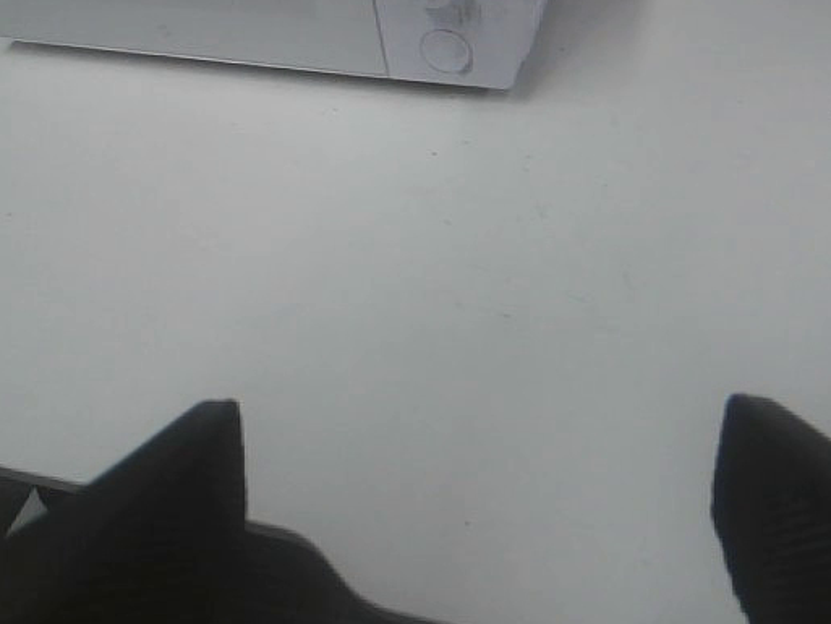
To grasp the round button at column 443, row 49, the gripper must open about 1.3 in.
